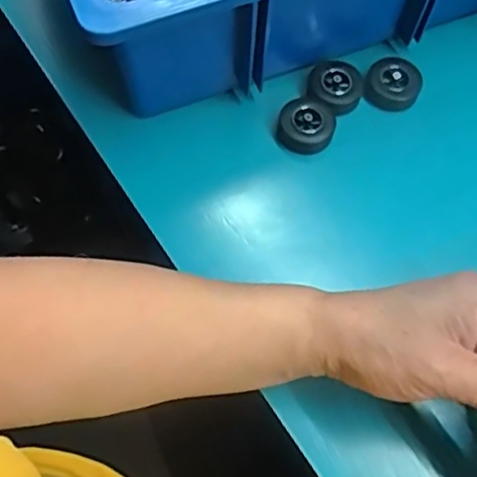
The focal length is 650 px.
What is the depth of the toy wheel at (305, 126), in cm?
43.4
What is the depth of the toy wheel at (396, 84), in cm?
45.5
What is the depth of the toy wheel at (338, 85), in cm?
45.0
